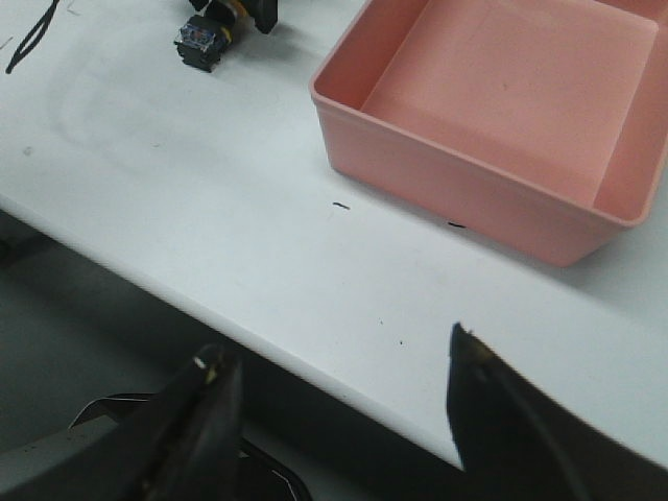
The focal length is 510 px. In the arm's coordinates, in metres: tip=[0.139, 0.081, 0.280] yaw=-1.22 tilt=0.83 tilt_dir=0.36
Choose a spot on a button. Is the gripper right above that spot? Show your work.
Button: at (210, 36)
Spot straight below the gripper: (351, 488)
Gap right in the image ≈ -0.119 m
Gap up in the image ≈ 0.367 m
Image right, in the arm's axes = (cos(yaw), sin(yaw)) = (cos(-1.22), sin(-1.22)) = (0.344, -0.939)
Image up, in the arm's axes = (-sin(yaw), cos(yaw)) = (0.939, 0.344)
Move = gap right * image right + gap up * image up = -0.119 * (0.344, -0.939) + 0.367 * (0.939, 0.344) = (0.304, 0.238) m
Goal = tip + move = (0.139, 0.081) + (0.304, 0.238) = (0.443, 0.319) m
Length of the move = sqrt(0.304^2 + 0.238^2) = 0.386 m
Lined up (within 0.02 m)? 0.386 >= 0.02, so no
